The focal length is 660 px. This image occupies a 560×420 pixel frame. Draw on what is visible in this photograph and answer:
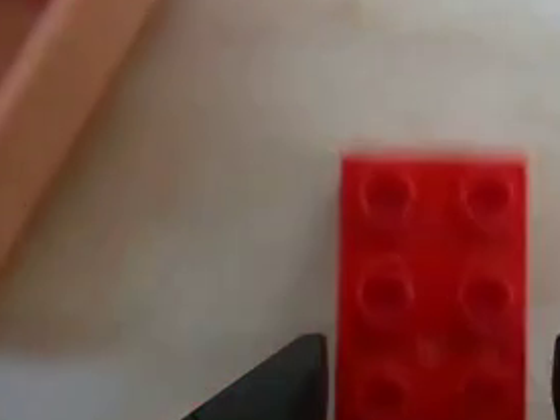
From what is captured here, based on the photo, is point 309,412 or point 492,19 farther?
point 492,19

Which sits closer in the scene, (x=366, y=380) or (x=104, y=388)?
(x=366, y=380)

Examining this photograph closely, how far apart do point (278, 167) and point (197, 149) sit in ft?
0.054

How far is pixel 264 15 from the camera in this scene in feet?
0.453

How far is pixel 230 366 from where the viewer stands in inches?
5.10

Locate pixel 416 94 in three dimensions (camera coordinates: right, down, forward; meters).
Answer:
(0.028, -0.023, 0.132)

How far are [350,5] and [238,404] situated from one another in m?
0.089

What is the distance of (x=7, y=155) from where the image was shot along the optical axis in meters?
0.108

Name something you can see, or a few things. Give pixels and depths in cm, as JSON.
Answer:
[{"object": "red eight-stud brick", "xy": [433, 350], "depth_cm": 11.0}, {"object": "orange tray", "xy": [39, 147], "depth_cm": 11.8}]

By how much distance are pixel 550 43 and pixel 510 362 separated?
67mm

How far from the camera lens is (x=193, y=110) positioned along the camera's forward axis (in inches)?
5.41

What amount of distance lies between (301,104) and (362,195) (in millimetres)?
29

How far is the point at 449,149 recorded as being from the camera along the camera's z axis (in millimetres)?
130

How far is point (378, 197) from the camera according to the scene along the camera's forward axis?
115mm

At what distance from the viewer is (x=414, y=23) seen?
0.439 feet

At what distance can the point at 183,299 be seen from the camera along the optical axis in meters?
0.133

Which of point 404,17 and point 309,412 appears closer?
point 309,412

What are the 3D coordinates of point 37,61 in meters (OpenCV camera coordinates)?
(-0.034, -0.021, 0.102)
